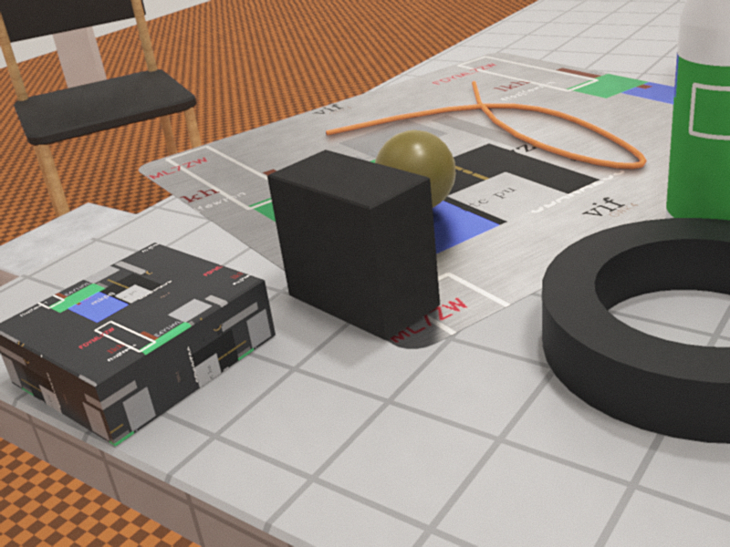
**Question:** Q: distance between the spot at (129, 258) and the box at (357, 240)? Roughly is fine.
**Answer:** Around 0.11 meters.

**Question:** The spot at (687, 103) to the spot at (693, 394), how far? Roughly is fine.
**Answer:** Around 0.14 meters.

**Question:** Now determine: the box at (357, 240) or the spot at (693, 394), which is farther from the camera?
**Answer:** The box at (357, 240).

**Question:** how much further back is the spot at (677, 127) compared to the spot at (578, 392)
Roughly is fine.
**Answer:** Around 0.06 meters.

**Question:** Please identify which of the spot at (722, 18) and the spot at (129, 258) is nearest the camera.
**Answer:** The spot at (722, 18).

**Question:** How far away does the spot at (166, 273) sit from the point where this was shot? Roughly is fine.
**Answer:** Around 0.35 meters.

